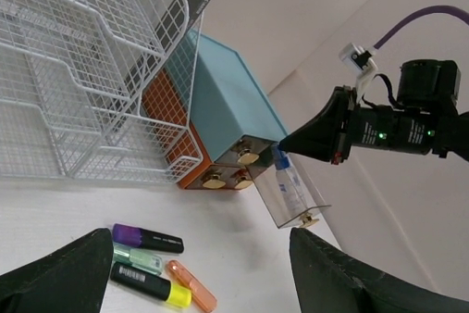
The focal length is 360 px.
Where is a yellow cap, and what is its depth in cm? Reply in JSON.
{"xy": [179, 296], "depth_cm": 44.3}
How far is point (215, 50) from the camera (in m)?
0.623
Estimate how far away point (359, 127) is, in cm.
48.9
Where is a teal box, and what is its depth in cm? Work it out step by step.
Position in the image: (233, 114)
Edges: (198, 57), (254, 153)
Size in pixels = √((254 - 198)² + (153 - 57)²) = 111 px
Actual size ≈ 17.3 cm
Depth = focal length · actual size / size in pixels = 360 · 17.3 / 111 = 56.1 cm
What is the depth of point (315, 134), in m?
0.523
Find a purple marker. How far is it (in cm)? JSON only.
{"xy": [137, 237], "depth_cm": 44.9}
